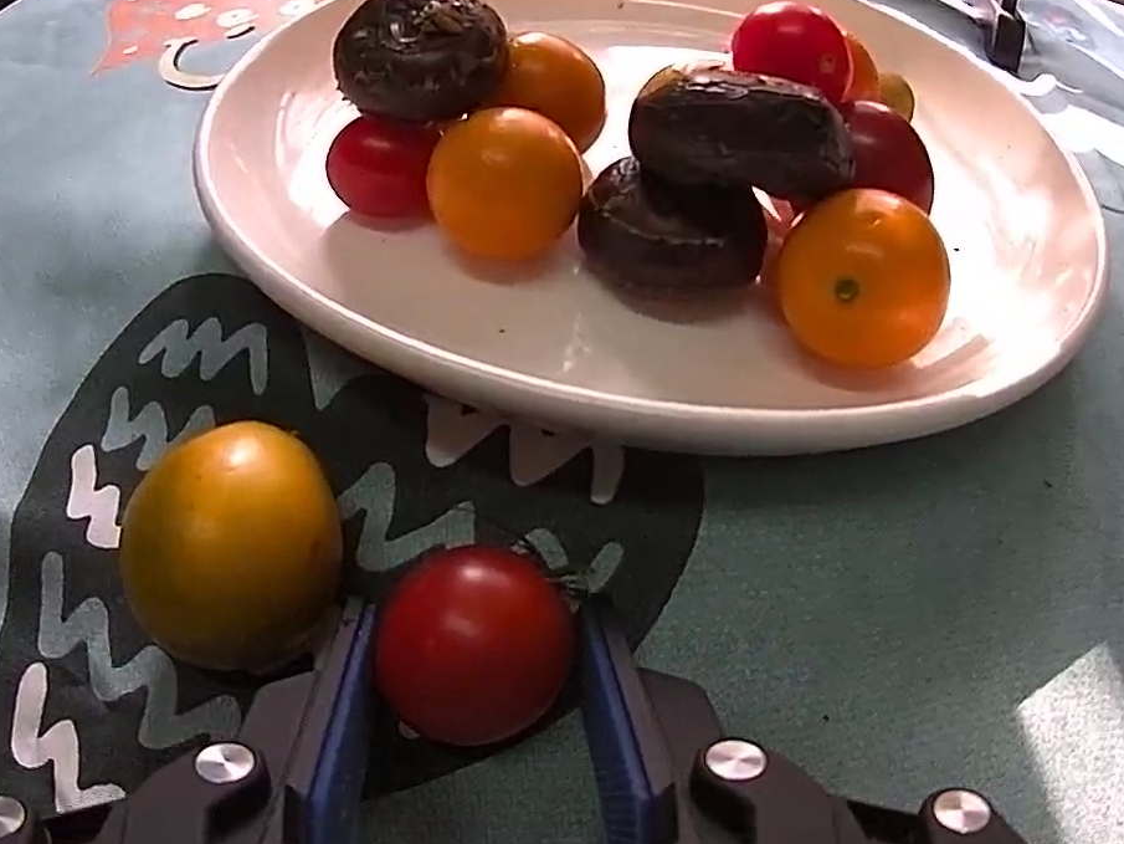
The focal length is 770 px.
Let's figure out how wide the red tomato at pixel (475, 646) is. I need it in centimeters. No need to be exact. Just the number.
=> 3
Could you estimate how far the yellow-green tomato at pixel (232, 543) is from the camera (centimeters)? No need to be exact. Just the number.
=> 11
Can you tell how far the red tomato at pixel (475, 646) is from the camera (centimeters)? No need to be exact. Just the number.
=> 11
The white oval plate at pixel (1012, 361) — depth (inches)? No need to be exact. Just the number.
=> 5
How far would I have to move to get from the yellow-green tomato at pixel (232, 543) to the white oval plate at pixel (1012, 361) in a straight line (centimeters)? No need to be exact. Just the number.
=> 14
